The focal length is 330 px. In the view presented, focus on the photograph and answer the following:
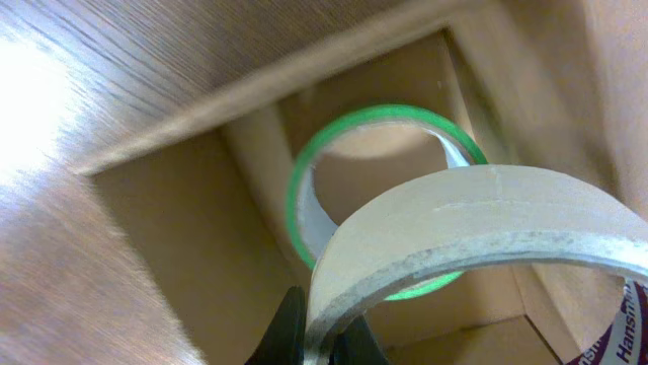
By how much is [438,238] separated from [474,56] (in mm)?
138

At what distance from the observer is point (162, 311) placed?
23.5 centimetres

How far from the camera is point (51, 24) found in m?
0.177

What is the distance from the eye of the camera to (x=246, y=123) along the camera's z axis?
7.30 inches

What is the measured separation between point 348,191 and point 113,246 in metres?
0.164

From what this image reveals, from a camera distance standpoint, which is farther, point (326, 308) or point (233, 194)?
point (233, 194)

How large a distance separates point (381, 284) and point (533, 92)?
156mm

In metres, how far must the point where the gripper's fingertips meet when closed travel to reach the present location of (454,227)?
0.049

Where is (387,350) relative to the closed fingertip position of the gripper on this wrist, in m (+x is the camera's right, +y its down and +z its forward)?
(0.046, 0.082, 0.131)

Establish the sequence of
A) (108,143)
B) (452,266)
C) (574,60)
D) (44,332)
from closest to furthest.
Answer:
(452,266) → (574,60) → (108,143) → (44,332)

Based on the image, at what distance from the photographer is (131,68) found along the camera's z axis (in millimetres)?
181

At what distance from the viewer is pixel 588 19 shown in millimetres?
155

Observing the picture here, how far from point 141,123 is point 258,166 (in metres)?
0.073

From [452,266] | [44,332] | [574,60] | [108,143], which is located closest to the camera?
[452,266]

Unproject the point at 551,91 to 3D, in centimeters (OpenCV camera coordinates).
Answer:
(11.8, -4.6, 16.6)

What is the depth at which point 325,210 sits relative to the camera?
199 mm

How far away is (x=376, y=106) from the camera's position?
0.176 m

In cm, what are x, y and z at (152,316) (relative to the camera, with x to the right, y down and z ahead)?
(-12.3, 9.8, 23.8)

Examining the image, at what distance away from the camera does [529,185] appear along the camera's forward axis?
70mm

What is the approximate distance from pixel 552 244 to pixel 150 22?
19.9 cm

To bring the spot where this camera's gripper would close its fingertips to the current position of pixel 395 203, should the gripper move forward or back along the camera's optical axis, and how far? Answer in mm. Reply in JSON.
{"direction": "back", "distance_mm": 18}

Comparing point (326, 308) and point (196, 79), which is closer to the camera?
point (326, 308)

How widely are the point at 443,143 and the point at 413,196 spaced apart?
11.5 centimetres

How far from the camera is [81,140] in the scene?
0.648 ft

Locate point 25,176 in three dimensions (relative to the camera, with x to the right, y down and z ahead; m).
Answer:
(-0.190, -0.003, 0.209)

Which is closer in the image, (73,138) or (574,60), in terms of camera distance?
(574,60)

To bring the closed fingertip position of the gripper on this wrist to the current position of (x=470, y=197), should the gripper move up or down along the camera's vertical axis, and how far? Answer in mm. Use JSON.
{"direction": "up", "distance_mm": 32}
